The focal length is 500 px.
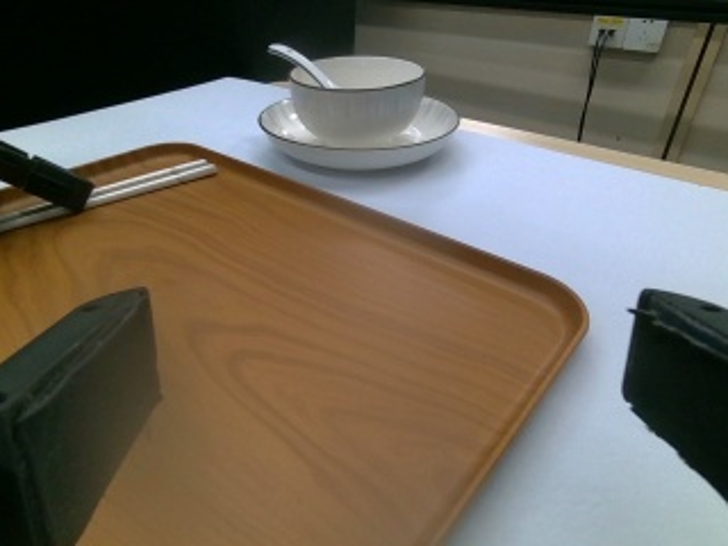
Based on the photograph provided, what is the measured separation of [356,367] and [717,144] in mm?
1504

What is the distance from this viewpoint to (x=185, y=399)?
20.8cm

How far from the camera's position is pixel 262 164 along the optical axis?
42.9 cm

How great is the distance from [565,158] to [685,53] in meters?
1.15

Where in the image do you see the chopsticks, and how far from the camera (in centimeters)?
(126, 180), 38.9 centimeters

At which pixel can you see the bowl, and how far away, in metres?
[358,96], 0.375 metres

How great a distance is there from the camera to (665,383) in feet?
0.28

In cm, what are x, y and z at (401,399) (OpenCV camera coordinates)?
(1.6, 5.3, 21.0)

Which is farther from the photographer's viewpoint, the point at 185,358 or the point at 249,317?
the point at 249,317

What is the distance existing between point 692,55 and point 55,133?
1450 millimetres

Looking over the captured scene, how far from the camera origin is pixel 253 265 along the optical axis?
11.48 inches

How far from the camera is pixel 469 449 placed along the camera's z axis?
0.19 metres

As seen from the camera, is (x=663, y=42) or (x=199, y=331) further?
(x=663, y=42)

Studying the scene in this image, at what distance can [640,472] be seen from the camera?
190 millimetres

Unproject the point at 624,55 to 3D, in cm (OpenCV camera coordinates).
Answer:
(70.3, -58.8, 135.6)

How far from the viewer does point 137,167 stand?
16.10 inches

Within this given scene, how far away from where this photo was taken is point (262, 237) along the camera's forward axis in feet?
1.04

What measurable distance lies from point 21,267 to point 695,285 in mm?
395

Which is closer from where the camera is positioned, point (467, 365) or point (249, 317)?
point (467, 365)
